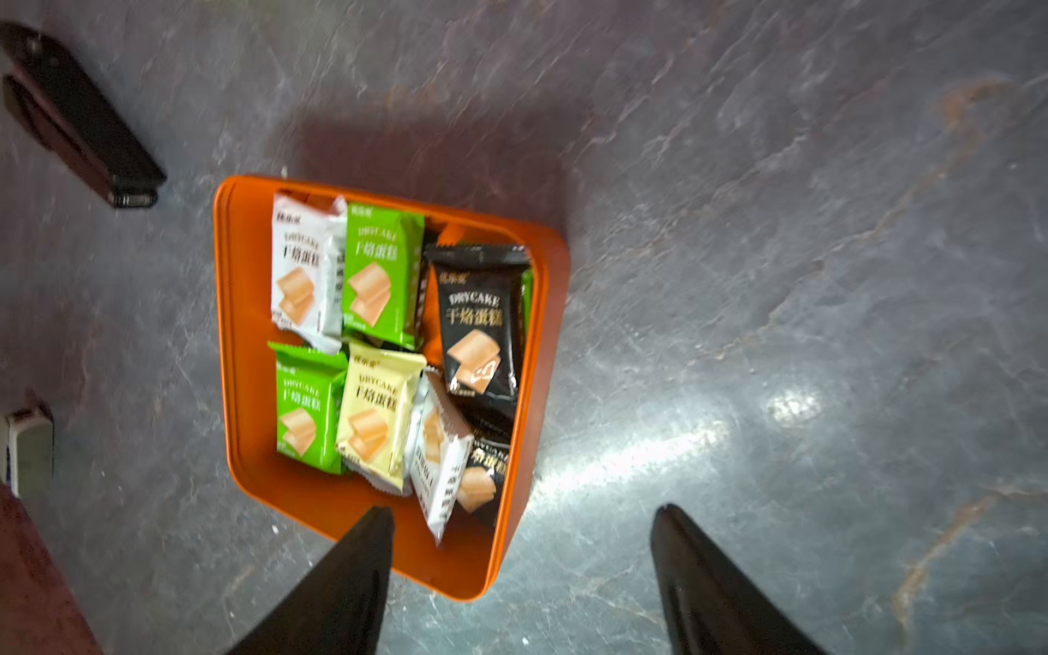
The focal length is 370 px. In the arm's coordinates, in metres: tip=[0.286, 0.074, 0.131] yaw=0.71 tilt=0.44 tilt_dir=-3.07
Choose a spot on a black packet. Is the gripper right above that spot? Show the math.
Black packet: pixel (478, 269)
Going straight down, the gripper lands at: (596, 373)
Gap right in the image ≈ -0.059 m
Gap up in the image ≈ 0.054 m
Image right, in the arm's axes = (cos(yaw), sin(yaw)) = (cos(0.71), sin(0.71)) = (0.758, 0.652)
Image up, in the arm's axes = (-sin(yaw), cos(yaw)) = (-0.652, 0.758)
Move = gap right * image right + gap up * image up = -0.059 * (0.758, 0.652) + 0.054 * (-0.652, 0.758) = (-0.080, 0.002) m
New position = tip + move = (0.286, 0.074) + (-0.080, 0.002) = (0.206, 0.076) m
Distance to move = sqrt((-0.080)^2 + 0.002^2) = 0.080 m
Lined up (within 0.02 m)? 0.080 >= 0.02, so no
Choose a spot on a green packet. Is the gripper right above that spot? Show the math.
Green packet: pixel (311, 374)
Going straight down, the gripper lands at: (596, 373)
Gap right in the image ≈ -0.172 m
Gap up in the image ≈ -0.010 m
Image right, in the arm's axes = (cos(yaw), sin(yaw)) = (cos(0.71), sin(0.71)) = (0.758, 0.652)
Image up, in the arm's axes = (-sin(yaw), cos(yaw)) = (-0.652, 0.758)
Move = gap right * image right + gap up * image up = -0.172 * (0.758, 0.652) + (-0.010) * (-0.652, 0.758) = (-0.124, -0.120) m
New position = tip + move = (0.286, 0.074) + (-0.124, -0.120) = (0.162, -0.046) m
Distance to move = sqrt((-0.124)^2 + (-0.120)^2) = 0.173 m
Lined up (within 0.02 m)? 0.173 >= 0.02, so no
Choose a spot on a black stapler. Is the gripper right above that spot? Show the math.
Black stapler: pixel (96, 135)
Going straight down, the gripper lands at: (596, 373)
Gap right in the image ≈ -0.368 m
Gap up in the image ≈ 0.137 m
Image right, in the arm's axes = (cos(yaw), sin(yaw)) = (cos(0.71), sin(0.71)) = (0.758, 0.652)
Image up, in the arm's axes = (-sin(yaw), cos(yaw)) = (-0.652, 0.758)
Move = gap right * image right + gap up * image up = -0.368 * (0.758, 0.652) + 0.137 * (-0.652, 0.758) = (-0.368, -0.136) m
New position = tip + move = (0.286, 0.074) + (-0.368, -0.136) = (-0.082, -0.062) m
Distance to move = sqrt((-0.368)^2 + (-0.136)^2) = 0.392 m
Lined up (within 0.02 m)? 0.392 >= 0.02, so no
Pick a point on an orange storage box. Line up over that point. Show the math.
Orange storage box: pixel (325, 501)
Going straight down, the gripper lands at: (596, 373)
Gap right in the image ≈ -0.163 m
Gap up in the image ≈ -0.088 m
Image right, in the arm's axes = (cos(yaw), sin(yaw)) = (cos(0.71), sin(0.71)) = (0.758, 0.652)
Image up, in the arm's axes = (-sin(yaw), cos(yaw)) = (-0.652, 0.758)
Move = gap right * image right + gap up * image up = -0.163 * (0.758, 0.652) + (-0.088) * (-0.652, 0.758) = (-0.066, -0.173) m
New position = tip + move = (0.286, 0.074) + (-0.066, -0.173) = (0.220, -0.099) m
Distance to move = sqrt((-0.066)^2 + (-0.173)^2) = 0.185 m
Lined up before moving (within 0.02 m)? 0.185 >= 0.02, so no
